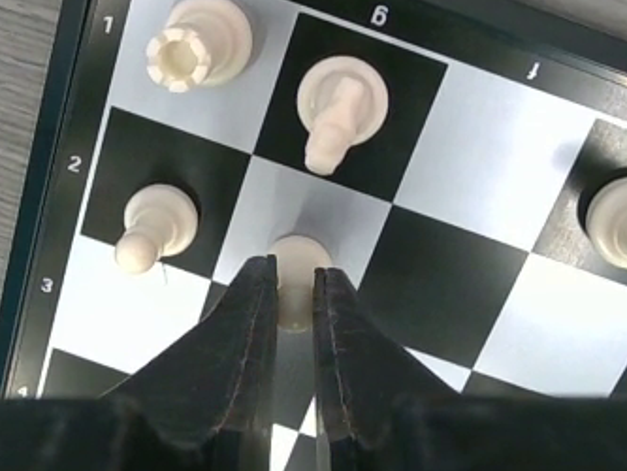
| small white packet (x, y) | can't see any small white packet |
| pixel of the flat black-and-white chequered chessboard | <494, 166> |
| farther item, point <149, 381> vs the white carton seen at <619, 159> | not in frame |
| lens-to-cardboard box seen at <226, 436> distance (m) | not visible |
